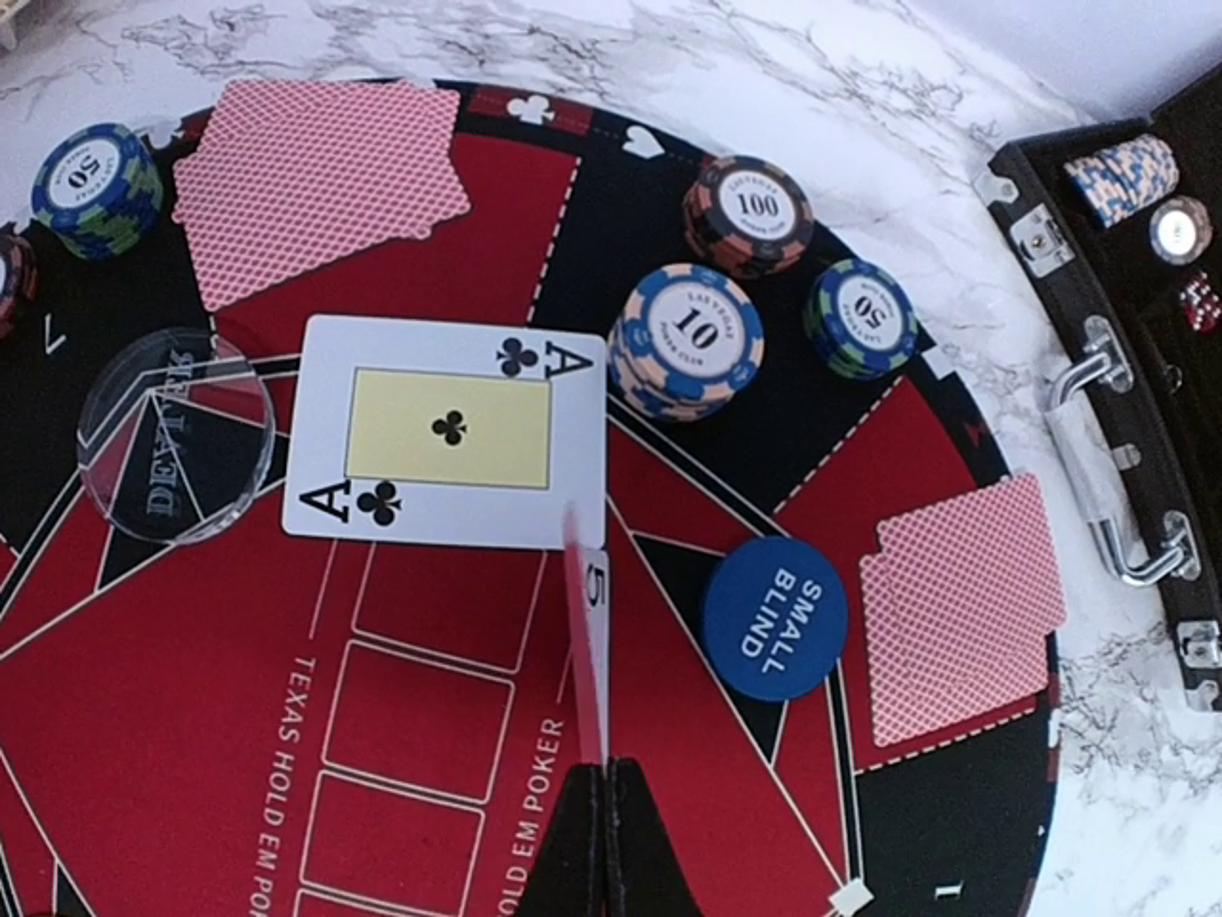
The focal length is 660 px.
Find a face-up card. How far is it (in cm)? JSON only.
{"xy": [440, 430], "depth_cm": 17.8}
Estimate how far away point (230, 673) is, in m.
0.151
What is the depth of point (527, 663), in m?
0.169
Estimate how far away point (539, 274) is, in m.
0.195
